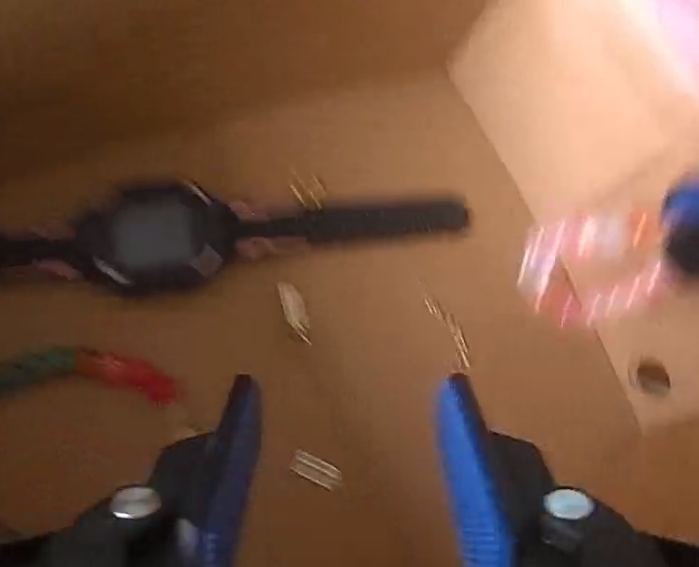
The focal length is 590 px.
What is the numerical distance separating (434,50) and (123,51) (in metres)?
0.16

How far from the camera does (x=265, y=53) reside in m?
0.21

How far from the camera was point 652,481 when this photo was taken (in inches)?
7.58

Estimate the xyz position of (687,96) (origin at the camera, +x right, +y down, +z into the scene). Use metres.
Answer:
(0.129, -0.070, 0.188)

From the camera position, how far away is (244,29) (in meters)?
0.19

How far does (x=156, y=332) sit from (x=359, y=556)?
0.366 feet

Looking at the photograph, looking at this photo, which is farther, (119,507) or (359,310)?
(359,310)

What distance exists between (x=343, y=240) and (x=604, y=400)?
14.8 centimetres

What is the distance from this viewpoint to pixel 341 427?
0.22 m

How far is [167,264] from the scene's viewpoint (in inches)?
7.95

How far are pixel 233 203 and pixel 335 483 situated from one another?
4.51 inches

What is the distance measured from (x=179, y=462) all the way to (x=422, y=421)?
148mm

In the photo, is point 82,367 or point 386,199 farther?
point 386,199

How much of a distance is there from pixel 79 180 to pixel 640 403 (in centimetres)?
27.1

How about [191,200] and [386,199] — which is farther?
[386,199]

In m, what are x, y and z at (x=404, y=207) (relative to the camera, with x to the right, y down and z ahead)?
(0.024, -0.033, 0.256)

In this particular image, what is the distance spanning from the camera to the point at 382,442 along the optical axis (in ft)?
0.72

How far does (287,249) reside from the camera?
233 millimetres

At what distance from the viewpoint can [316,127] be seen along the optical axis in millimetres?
258

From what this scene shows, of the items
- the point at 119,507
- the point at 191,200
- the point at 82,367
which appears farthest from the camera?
the point at 191,200

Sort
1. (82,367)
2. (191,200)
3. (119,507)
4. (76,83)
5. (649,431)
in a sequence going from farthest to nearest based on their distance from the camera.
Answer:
(649,431) > (191,200) > (82,367) > (76,83) > (119,507)

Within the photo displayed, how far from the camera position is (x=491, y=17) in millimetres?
257

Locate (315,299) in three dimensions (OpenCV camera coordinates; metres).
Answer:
(-0.013, 0.006, 0.231)
